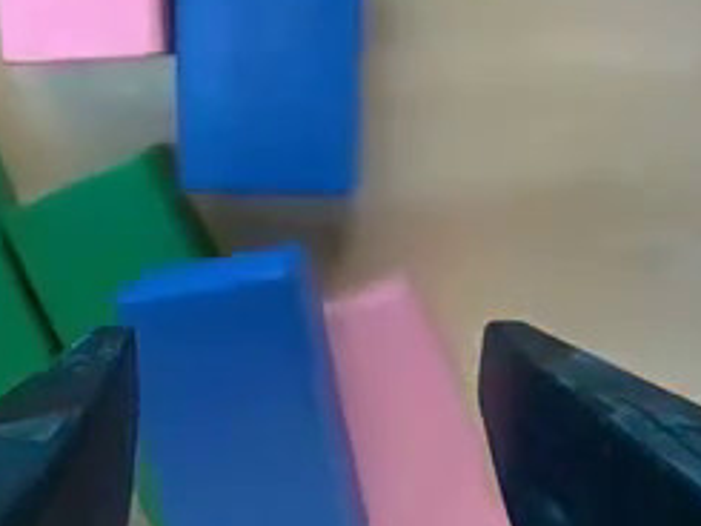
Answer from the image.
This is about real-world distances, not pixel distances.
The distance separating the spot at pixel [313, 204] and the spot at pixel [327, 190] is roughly 1.5 cm.
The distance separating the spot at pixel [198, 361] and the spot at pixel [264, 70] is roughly 3.8 cm.
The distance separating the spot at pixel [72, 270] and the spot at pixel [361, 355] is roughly 4.3 cm.
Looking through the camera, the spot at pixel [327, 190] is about 12.3 cm away.
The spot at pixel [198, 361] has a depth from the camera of 11.6 cm.
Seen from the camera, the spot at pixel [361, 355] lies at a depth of 13.0 cm.
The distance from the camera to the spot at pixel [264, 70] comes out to 11.9 cm.
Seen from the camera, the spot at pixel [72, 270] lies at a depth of 13.0 cm.
